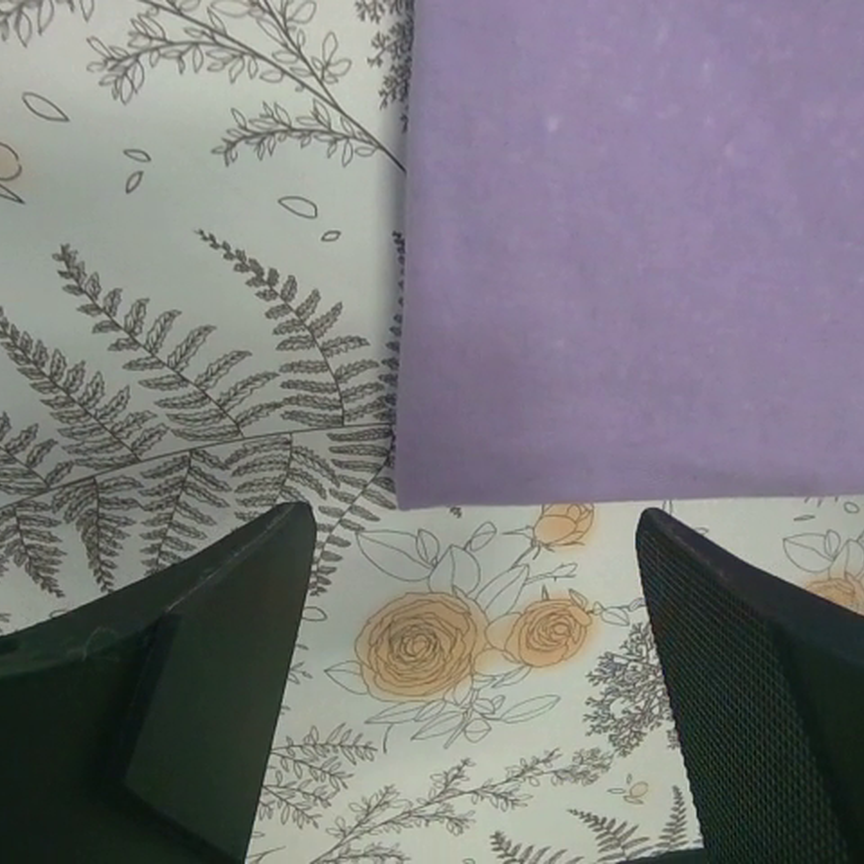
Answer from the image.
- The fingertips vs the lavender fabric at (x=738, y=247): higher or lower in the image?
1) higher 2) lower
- 2
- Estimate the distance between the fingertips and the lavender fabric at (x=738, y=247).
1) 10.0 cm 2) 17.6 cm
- 1
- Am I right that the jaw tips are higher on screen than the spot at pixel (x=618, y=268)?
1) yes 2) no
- 2
